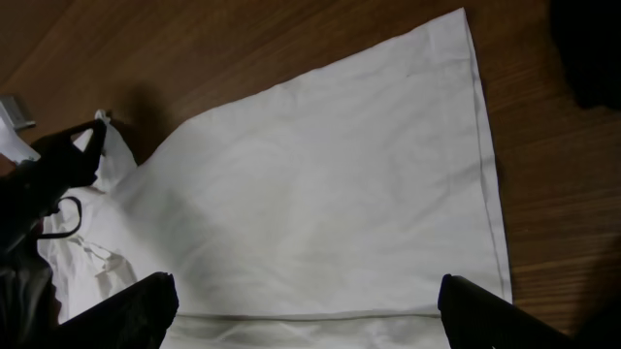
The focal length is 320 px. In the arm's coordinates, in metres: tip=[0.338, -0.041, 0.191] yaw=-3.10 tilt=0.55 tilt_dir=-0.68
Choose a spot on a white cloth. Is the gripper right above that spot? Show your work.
White cloth: pixel (309, 203)
Going straight down, the gripper lands at: (404, 196)
Offset right in the picture ≈ -0.094 m
Offset up in the picture ≈ -0.013 m
Picture right, in the arm's axes = (cos(yaw), sin(yaw)) = (cos(-3.10), sin(-3.10)) = (-0.999, -0.042)
Picture up, in the arm's axes = (-sin(yaw), cos(yaw)) = (0.042, -0.999)
Move = offset right × picture right + offset up × picture up = -0.094 × (-0.999, -0.042) + (-0.013) × (0.042, -0.999) = (0.093, 0.017) m
Goal = tip + move = (0.338, -0.041) + (0.093, 0.017) = (0.431, -0.024) m
Length of the move = √(0.093² + 0.017²) = 0.095 m
Lined up (within 0.02 m)? 0.095 ≥ 0.02, so no
